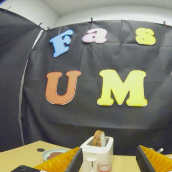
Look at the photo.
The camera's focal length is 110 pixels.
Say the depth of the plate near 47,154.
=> That's 19.5 in.
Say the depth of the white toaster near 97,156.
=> That's 12.8 in.
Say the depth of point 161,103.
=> That's 23.6 in.
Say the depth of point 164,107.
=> That's 22.9 in.
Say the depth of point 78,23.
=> That's 46.2 in.
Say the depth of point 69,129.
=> That's 29.4 in.
